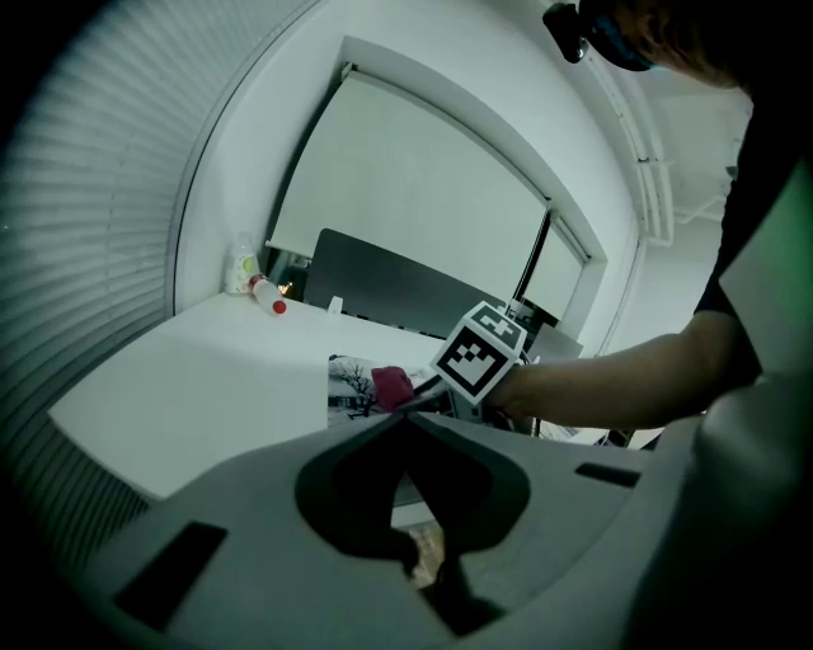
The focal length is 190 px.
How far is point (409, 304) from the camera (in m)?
0.682
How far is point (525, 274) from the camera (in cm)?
114.2
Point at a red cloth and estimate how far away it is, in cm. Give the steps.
Position in the image: (394, 386)
Edge pixels: (376, 391), (411, 384)
Apparent span = √((411 - 376)² + (391 - 384)²) = 36 px
Physical span ≈ 5.4 cm
Distance = focal length × physical span / apparent span = 190 × 5.4 / 36 = 28.5 cm
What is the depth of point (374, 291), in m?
0.628
